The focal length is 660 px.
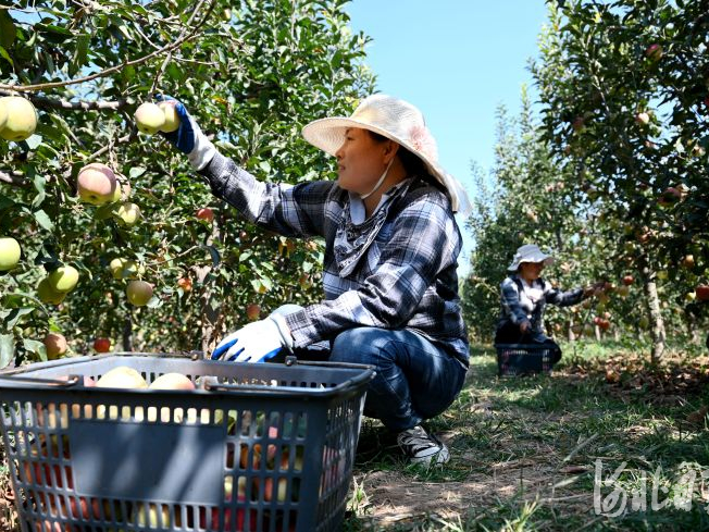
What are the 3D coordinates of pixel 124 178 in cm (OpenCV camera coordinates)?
(-79, -30, 224)

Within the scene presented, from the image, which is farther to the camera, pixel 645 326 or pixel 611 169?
pixel 645 326

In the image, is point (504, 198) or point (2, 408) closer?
point (2, 408)

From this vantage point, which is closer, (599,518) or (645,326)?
(599,518)

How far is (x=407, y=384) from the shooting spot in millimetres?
2157

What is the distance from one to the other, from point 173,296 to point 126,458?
127 inches

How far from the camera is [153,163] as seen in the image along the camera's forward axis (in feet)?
11.6

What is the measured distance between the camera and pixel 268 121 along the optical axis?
11.9 feet

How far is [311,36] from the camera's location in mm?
3964

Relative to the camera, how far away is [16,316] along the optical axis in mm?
1786

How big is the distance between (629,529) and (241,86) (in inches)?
129

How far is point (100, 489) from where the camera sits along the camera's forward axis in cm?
125

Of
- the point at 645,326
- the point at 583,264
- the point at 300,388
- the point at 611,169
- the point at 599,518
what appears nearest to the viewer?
the point at 300,388

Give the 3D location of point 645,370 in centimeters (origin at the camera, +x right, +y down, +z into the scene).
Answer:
(203, 73, 459)

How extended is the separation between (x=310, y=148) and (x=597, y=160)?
2.01 metres

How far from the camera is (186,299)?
4.58 m

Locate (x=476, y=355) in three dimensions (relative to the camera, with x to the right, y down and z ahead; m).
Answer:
(1.78, 1.29, 9.55)

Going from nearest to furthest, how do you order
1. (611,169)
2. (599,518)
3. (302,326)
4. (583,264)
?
1. (599,518)
2. (302,326)
3. (611,169)
4. (583,264)

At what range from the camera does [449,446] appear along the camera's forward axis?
8.04 ft

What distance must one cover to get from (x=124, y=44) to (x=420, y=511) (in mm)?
2031

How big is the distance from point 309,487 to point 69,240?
4.25 feet

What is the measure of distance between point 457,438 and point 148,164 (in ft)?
7.03

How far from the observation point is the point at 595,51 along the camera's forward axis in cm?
437
